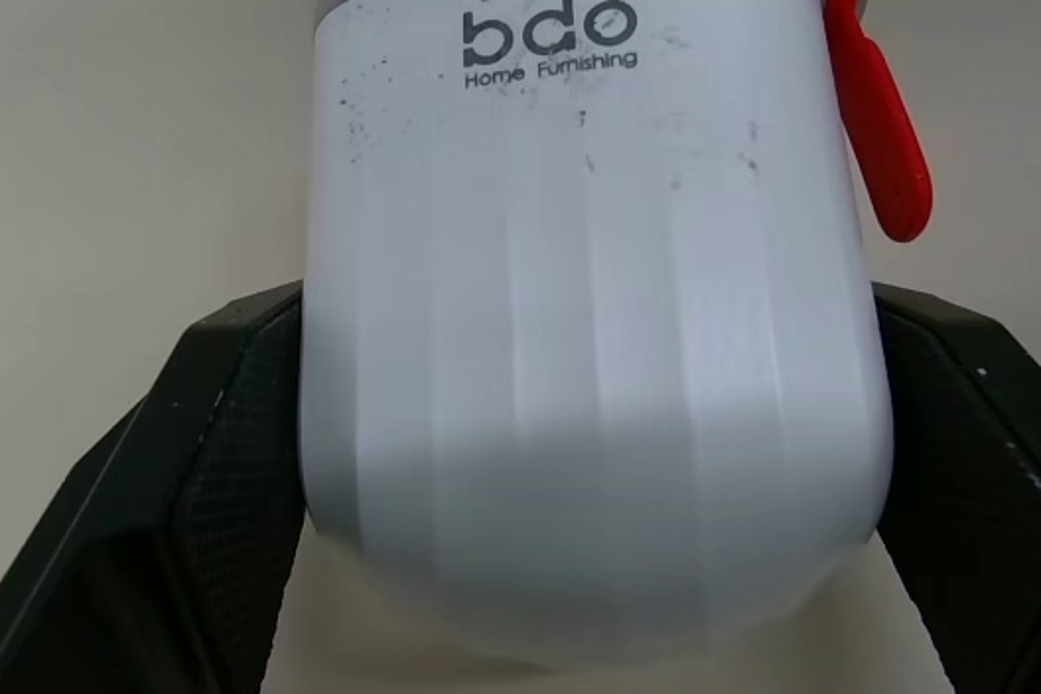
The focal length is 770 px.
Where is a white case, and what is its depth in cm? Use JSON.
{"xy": [596, 416], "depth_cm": 6.8}
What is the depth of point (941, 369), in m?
0.071
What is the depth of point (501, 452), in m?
0.069
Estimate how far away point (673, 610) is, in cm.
7.0
